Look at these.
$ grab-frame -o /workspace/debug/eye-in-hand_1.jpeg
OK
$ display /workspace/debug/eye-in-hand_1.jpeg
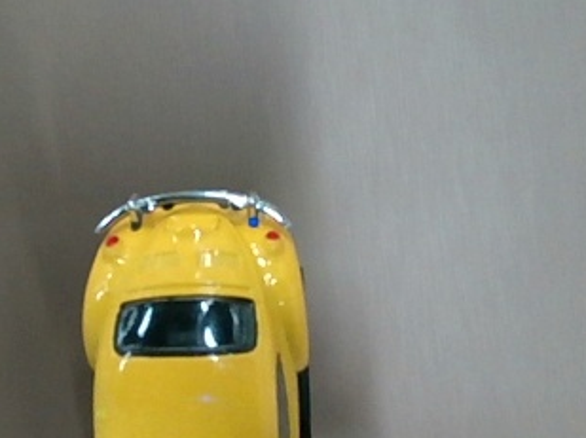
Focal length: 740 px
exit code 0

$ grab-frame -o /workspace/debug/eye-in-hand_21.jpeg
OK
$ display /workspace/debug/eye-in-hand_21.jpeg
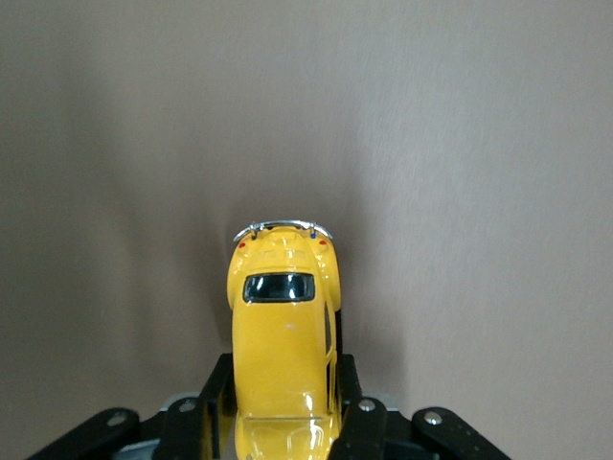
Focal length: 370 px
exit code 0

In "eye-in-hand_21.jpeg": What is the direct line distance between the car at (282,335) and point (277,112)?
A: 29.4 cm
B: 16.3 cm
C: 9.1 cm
C

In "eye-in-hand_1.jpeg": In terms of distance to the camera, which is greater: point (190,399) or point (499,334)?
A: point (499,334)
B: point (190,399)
A

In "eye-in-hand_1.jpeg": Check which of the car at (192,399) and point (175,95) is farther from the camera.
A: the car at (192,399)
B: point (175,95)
B

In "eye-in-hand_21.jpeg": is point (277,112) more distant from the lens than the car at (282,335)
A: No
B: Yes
B

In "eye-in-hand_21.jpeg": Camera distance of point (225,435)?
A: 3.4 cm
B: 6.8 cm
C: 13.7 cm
C

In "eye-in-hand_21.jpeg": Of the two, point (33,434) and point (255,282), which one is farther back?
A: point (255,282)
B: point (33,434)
B

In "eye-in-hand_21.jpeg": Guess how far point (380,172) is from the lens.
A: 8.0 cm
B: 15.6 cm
B

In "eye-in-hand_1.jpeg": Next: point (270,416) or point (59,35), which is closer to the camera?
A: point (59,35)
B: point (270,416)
B

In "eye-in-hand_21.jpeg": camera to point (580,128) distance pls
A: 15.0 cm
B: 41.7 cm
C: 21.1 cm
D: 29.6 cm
A

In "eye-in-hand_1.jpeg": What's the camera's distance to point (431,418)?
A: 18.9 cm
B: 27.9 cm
A

